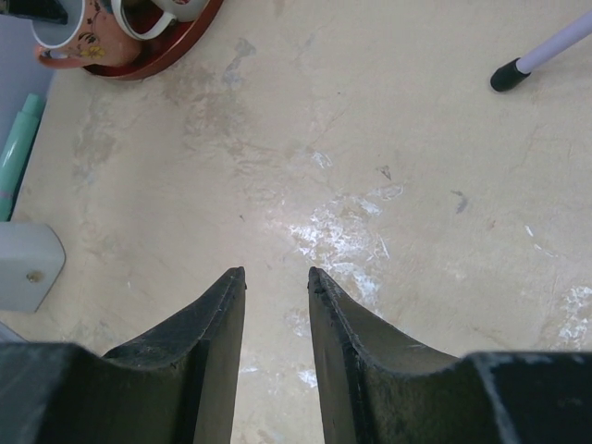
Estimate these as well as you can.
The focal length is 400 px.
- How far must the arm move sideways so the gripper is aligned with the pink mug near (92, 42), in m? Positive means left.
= +0.207
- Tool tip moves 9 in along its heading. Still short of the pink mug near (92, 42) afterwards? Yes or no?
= yes
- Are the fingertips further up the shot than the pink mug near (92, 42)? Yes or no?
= no
